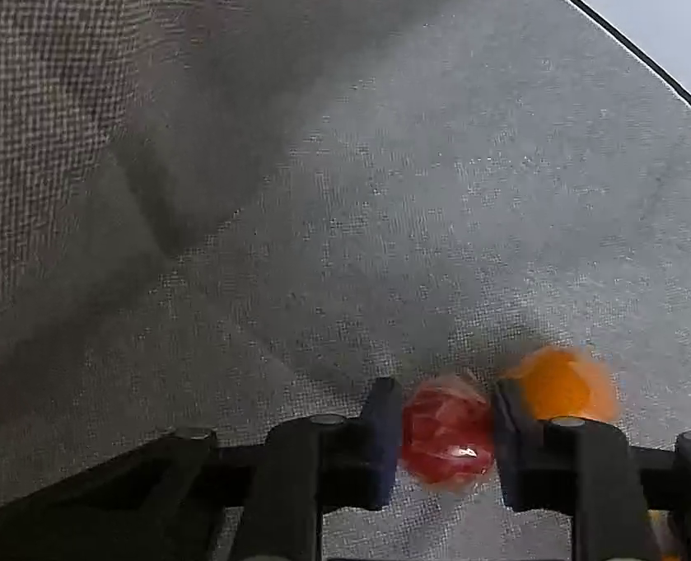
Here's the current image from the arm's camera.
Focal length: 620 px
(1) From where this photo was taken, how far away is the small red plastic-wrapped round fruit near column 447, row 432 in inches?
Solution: 6.0
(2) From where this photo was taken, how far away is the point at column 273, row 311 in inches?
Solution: 7.6
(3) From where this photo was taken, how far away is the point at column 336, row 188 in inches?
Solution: 8.2
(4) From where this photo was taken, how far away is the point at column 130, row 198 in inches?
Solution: 4.9
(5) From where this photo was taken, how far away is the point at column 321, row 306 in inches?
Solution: 7.8
